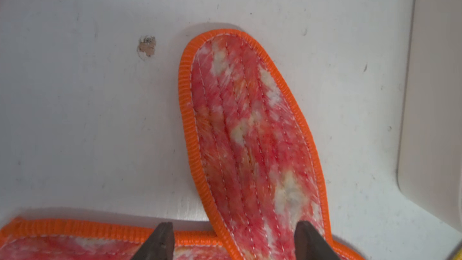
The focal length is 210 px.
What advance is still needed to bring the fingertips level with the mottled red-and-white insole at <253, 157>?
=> About 43 mm
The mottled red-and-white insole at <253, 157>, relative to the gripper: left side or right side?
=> Right
